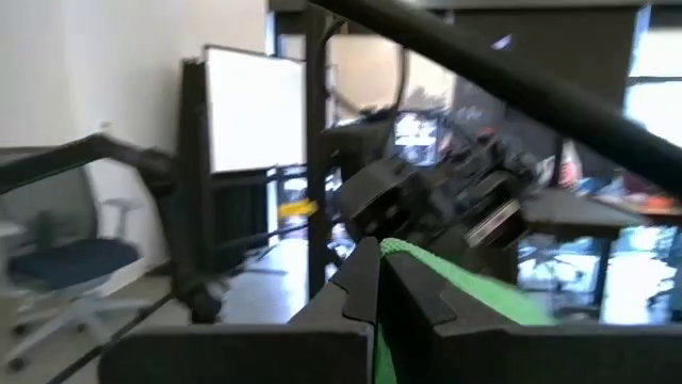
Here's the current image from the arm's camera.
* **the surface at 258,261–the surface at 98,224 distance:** 1.3m
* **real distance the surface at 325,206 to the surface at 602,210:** 0.9m
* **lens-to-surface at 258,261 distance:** 3.1m
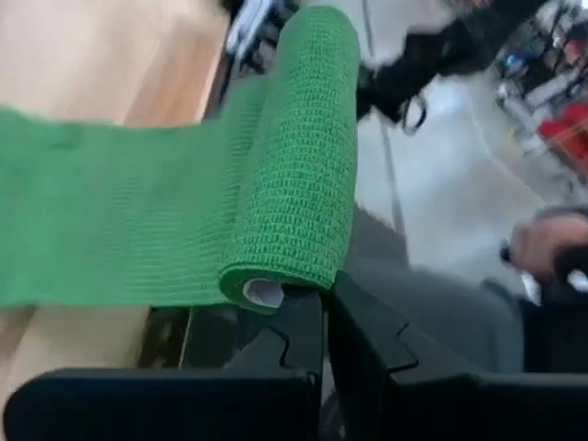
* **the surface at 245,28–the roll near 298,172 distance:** 0.4m
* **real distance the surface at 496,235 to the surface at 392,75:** 2.8m
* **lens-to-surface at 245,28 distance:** 0.4m
